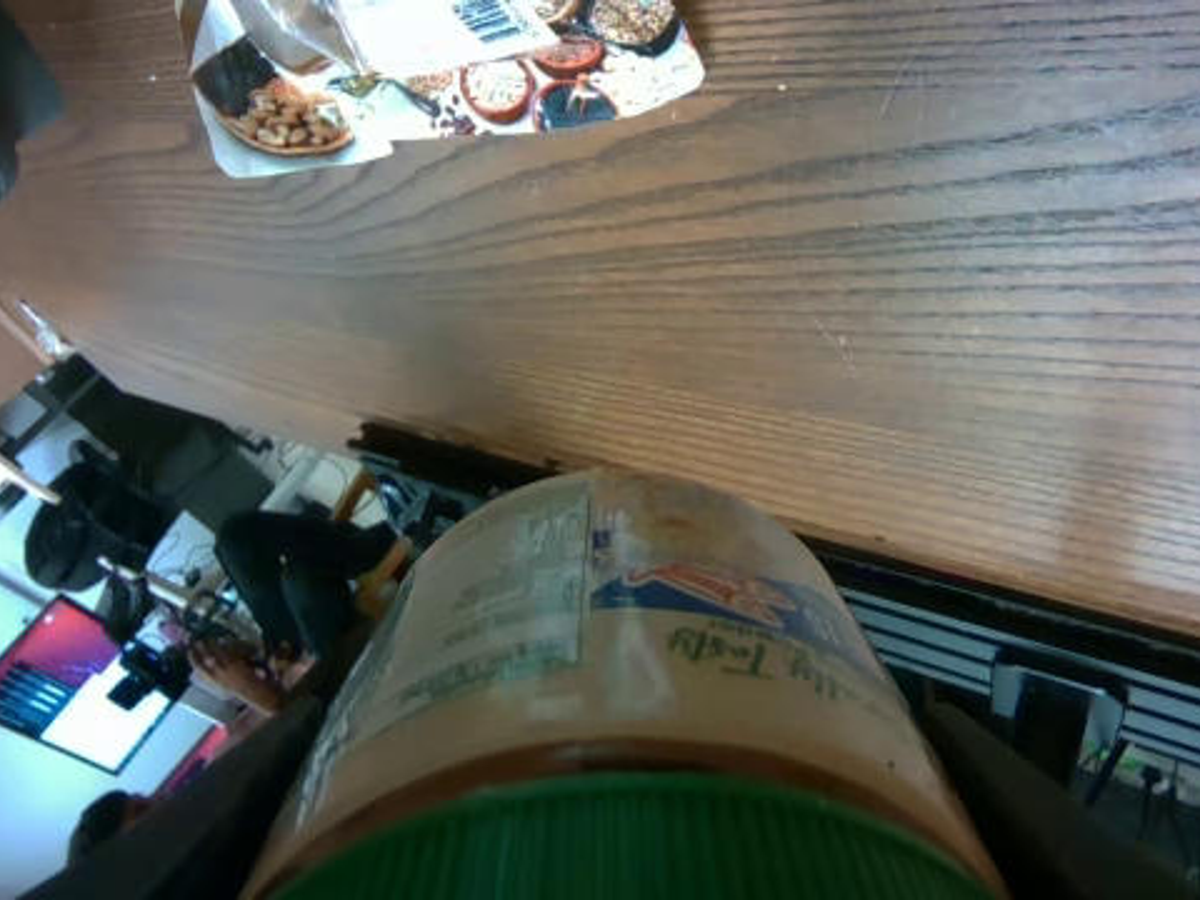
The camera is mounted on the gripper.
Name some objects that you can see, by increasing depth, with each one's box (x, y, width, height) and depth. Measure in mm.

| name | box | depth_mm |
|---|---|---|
| food package | [178, 0, 524, 178] | 225 |
| black office chair | [25, 440, 155, 152] | 3178 |

